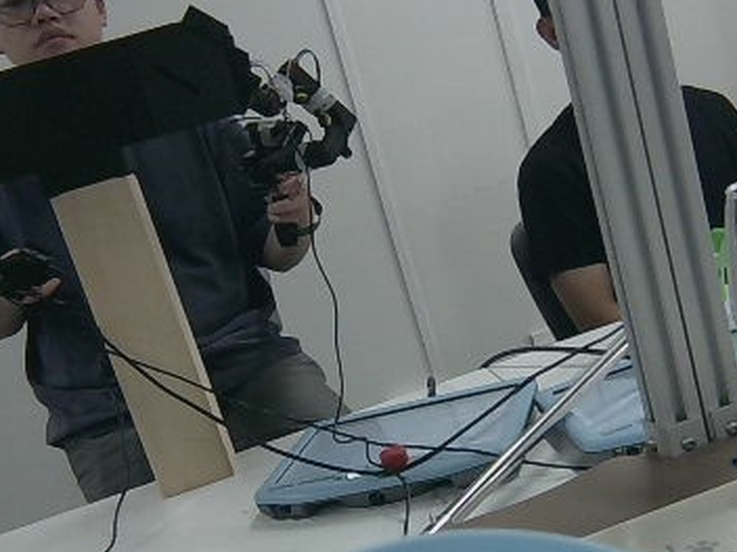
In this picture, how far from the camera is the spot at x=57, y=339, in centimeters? Around 158.0 cm.
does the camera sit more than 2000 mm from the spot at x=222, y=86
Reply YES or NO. NO.
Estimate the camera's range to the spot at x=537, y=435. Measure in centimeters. 93.7 cm from the camera.
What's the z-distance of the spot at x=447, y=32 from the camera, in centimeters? 251.6 cm, roughly.
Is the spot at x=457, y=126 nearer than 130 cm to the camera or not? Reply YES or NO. NO.
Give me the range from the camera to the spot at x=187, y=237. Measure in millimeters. It's 1597 mm away.
